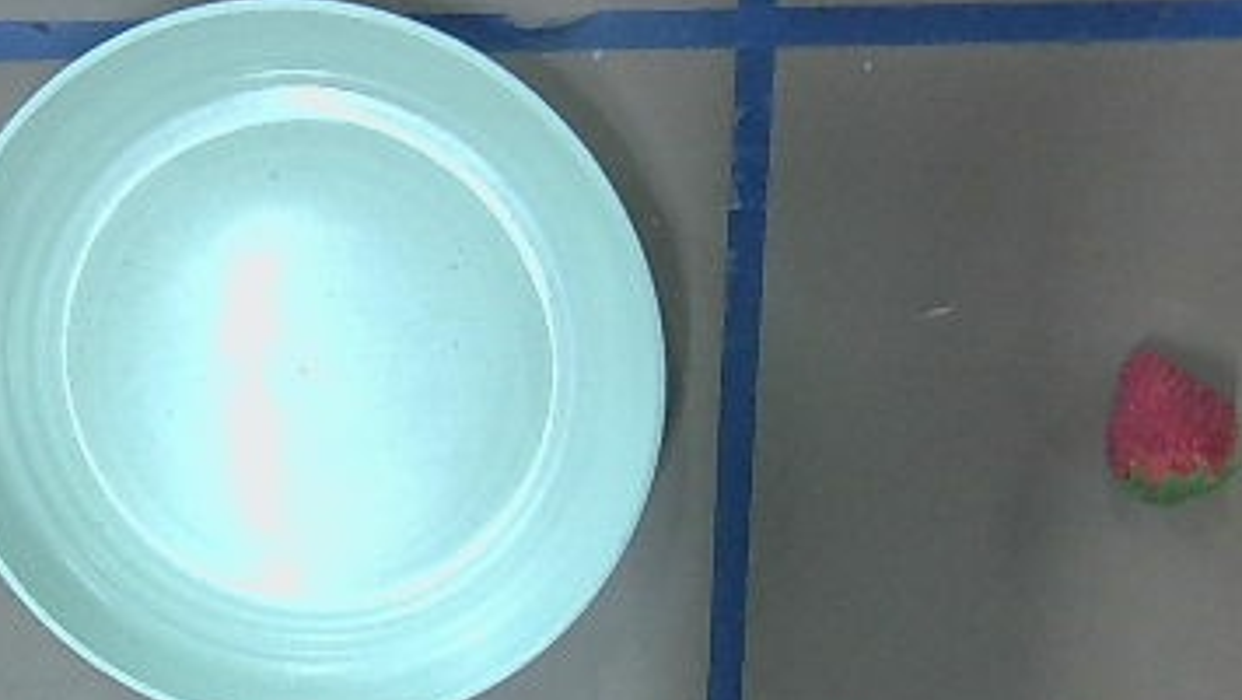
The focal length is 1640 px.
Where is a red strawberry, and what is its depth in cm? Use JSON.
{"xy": [1170, 432], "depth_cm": 41.0}
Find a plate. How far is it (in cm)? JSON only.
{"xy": [292, 355], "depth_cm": 45.0}
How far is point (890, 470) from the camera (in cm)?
44.7
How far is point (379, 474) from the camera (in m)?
0.457
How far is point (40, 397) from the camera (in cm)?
45.5
